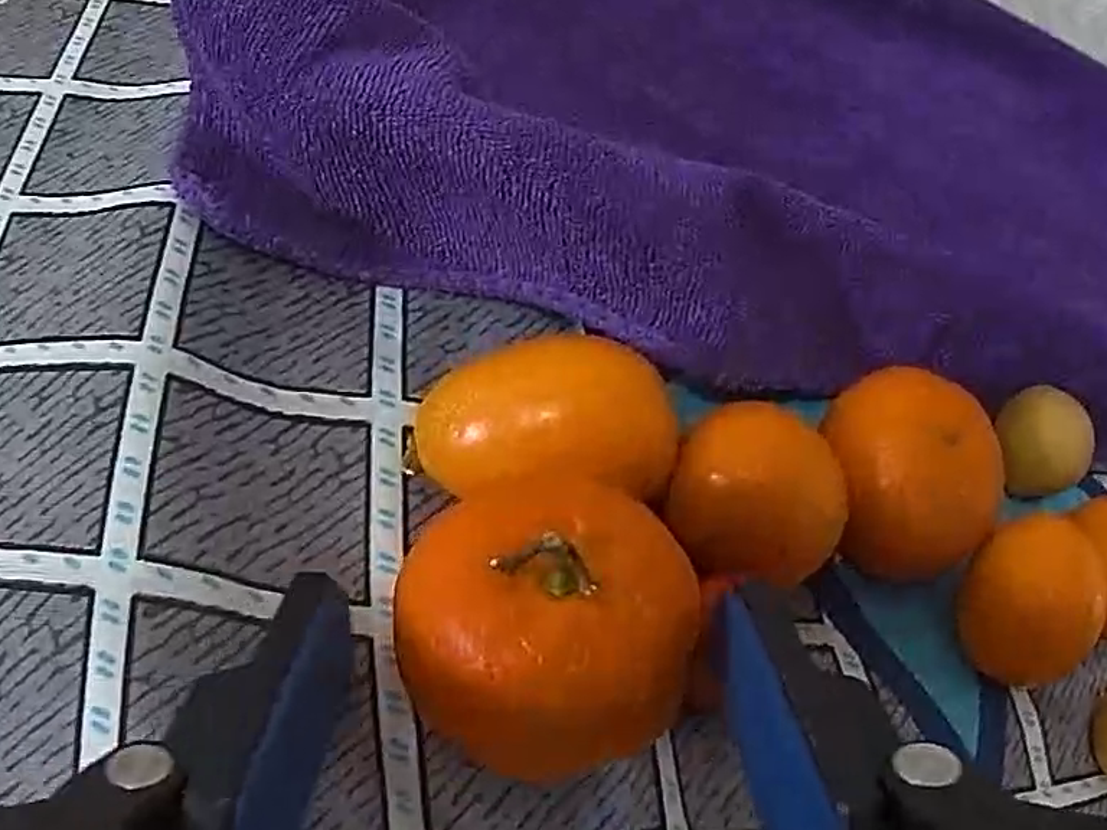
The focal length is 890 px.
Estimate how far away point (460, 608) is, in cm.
10.3
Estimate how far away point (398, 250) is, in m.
0.17
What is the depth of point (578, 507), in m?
0.11
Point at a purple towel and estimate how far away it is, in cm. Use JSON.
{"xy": [719, 134], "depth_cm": 23.2}
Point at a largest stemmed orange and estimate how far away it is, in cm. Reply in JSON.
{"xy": [547, 624], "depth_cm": 10.2}
